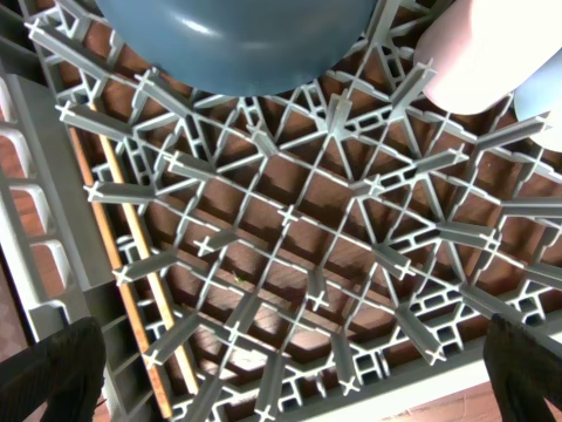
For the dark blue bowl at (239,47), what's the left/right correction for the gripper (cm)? That's 3.5 centimetres to the left.
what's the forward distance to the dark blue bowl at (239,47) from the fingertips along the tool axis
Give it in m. The dark blue bowl at (239,47) is 0.170 metres ahead.
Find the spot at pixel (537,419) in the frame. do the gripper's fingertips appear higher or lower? In the frame, the gripper's fingertips appear higher than the spot at pixel (537,419).
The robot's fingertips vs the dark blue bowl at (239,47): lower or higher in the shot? In the shot, the robot's fingertips appear lower than the dark blue bowl at (239,47).
